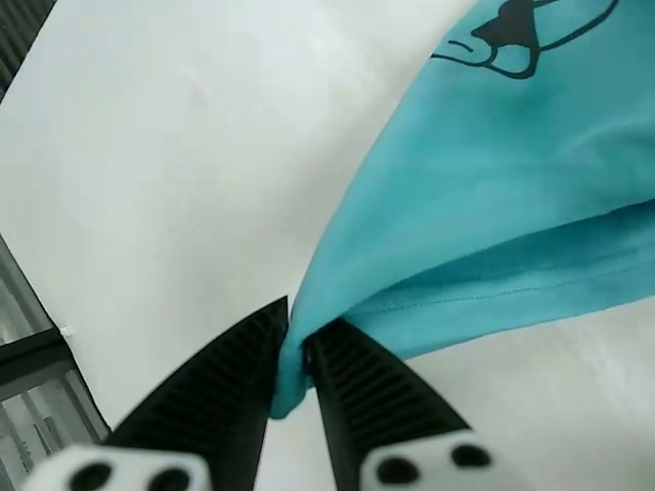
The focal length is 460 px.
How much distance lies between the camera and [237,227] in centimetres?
34.2

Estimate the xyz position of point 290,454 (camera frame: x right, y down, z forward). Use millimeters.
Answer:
(-29, 165, 366)

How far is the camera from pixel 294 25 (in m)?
0.295

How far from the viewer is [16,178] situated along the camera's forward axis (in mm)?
456

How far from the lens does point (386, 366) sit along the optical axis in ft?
0.349

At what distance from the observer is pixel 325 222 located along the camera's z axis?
0.309 meters

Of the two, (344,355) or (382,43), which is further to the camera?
(382,43)

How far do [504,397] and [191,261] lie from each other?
246 mm

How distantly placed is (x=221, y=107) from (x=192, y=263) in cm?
12.4

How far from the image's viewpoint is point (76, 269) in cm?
44.1

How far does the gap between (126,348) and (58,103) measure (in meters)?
0.226

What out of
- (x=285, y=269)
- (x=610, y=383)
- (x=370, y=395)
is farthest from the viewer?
(x=285, y=269)

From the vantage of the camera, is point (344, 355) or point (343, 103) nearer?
point (344, 355)

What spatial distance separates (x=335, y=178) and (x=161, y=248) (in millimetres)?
172

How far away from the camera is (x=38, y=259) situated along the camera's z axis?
1.525ft

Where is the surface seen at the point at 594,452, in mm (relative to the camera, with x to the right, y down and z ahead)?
(150, 116, 260)

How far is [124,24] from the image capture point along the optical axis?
35.9 centimetres

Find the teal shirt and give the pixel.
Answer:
(491, 193)
